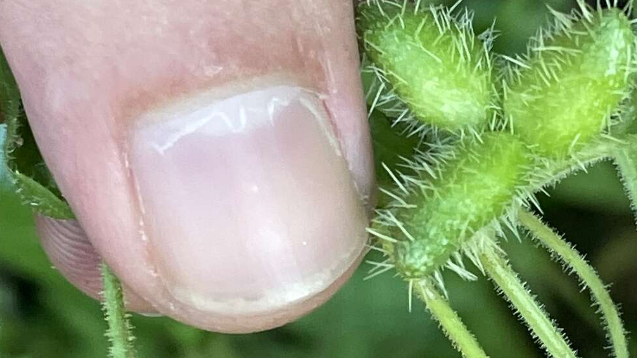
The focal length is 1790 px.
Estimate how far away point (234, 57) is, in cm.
11.2
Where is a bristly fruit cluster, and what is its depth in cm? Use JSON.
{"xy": [485, 118], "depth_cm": 12.0}
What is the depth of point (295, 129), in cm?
11.5
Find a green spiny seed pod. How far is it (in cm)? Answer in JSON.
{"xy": [572, 83], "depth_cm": 11.5}
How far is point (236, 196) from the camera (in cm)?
11.6
